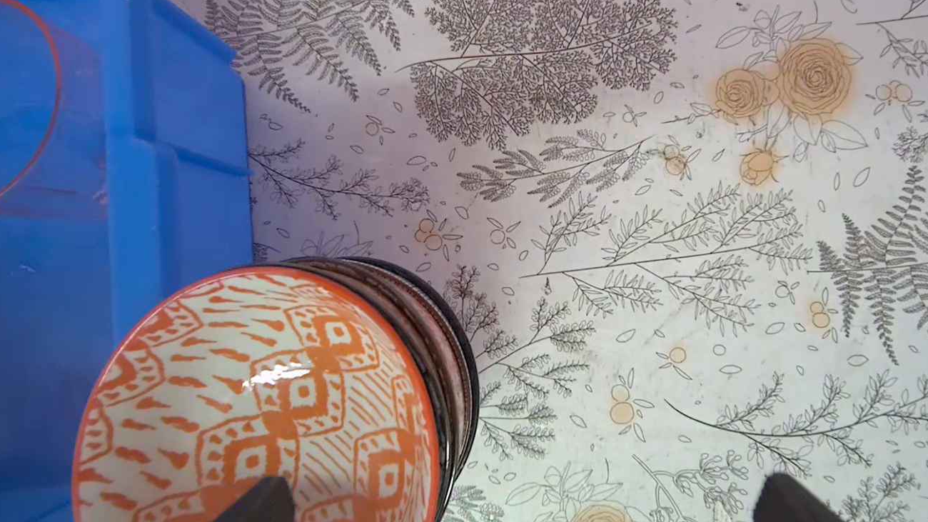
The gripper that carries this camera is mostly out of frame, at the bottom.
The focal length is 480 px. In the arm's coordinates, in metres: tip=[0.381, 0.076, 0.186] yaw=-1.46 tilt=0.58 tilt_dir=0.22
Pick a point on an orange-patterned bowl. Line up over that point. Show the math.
Orange-patterned bowl: pixel (262, 429)
Going straight down, the gripper lands at: (540, 365)
Error right in the image ≈ -0.112 m
Error up in the image ≈ -0.014 m
Image right, in the arm's axes = (cos(yaw), sin(yaw)) = (cos(-1.46), sin(-1.46)) = (0.111, -0.994)
Image up, in the arm's axes = (-sin(yaw), cos(yaw)) = (0.994, 0.111)
Move = error right · image right + error up · image up = -0.112 · (0.111, -0.994) + (-0.014) · (0.994, 0.111) = (-0.026, 0.110) m
New position = tip + move = (0.381, 0.076) + (-0.026, 0.110) = (0.355, 0.186) m
Distance to move = √((-0.026)² + 0.110²) = 0.113 m
Already lined up (within 0.02 m)? 0.113 ≥ 0.02, so no
